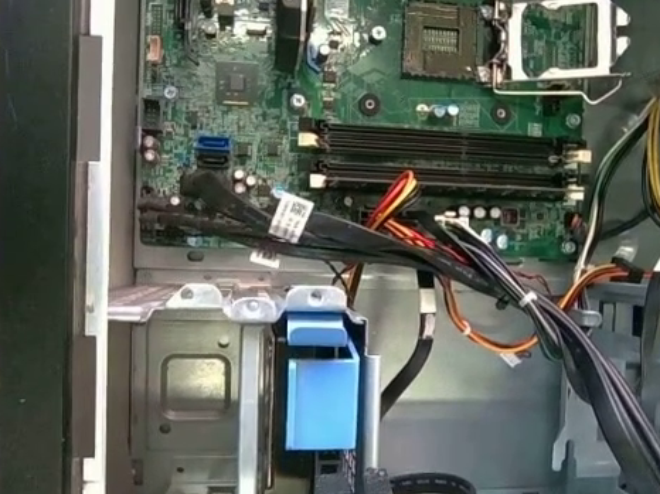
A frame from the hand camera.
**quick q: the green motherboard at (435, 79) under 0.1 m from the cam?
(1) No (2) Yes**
(1) No

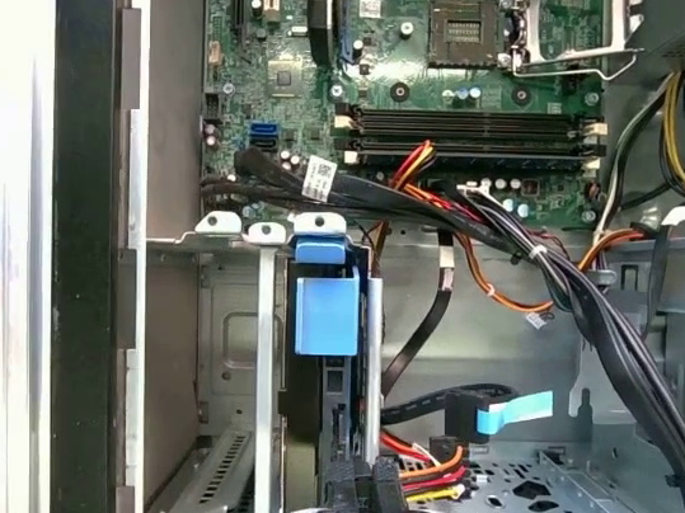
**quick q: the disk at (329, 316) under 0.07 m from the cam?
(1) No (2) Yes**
(1) No

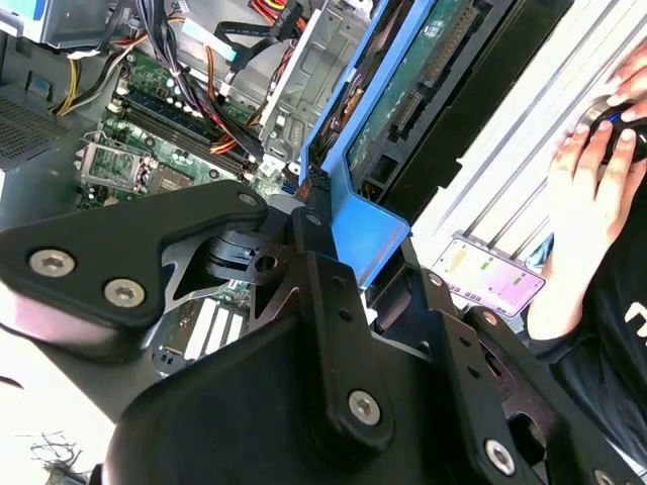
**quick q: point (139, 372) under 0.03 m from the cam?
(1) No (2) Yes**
(1) No

